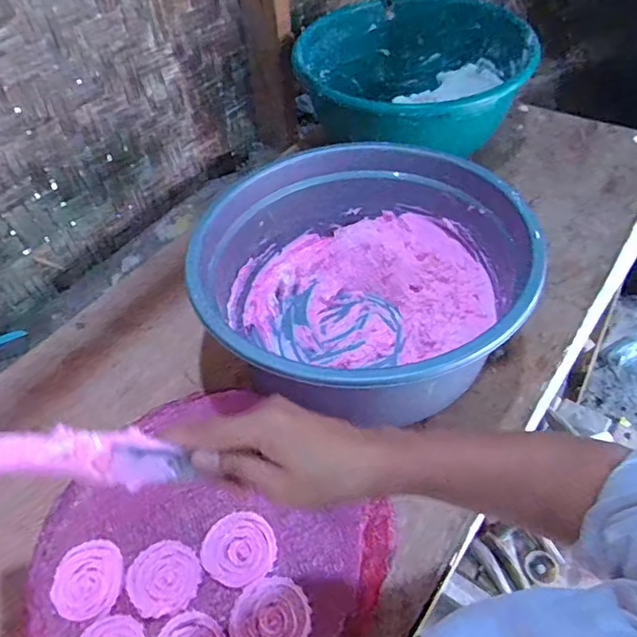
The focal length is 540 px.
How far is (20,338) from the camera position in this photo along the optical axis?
945 mm

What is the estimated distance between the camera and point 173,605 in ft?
1.795

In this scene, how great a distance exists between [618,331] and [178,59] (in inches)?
58.51

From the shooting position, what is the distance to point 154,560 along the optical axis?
58.0 cm

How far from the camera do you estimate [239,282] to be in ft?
2.504

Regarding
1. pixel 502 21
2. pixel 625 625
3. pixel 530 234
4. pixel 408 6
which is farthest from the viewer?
pixel 408 6

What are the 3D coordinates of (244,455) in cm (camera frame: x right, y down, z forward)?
(-4.7, 8.6, 34.4)

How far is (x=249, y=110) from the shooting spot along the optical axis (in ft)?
3.940

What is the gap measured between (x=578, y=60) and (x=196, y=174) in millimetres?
1602

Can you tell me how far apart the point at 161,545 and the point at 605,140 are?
0.988 m

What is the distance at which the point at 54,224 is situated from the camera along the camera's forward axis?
3.138ft

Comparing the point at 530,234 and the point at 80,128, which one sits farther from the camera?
the point at 80,128

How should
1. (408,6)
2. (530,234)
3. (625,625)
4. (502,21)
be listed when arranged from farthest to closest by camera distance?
(408,6), (502,21), (530,234), (625,625)

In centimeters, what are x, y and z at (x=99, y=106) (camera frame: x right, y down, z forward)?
(-37.5, -36.3, 92.9)

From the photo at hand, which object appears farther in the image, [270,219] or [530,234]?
[270,219]

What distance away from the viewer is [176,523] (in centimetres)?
60.6

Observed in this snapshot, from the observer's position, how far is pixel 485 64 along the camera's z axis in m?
1.091

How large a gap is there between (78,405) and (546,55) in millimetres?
2202

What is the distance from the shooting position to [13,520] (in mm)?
641

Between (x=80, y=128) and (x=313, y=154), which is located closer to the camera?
(x=313, y=154)

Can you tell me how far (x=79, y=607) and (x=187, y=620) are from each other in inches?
4.53

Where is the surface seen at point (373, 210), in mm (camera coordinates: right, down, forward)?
(85, -168, 839)

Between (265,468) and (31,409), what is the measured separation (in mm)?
517
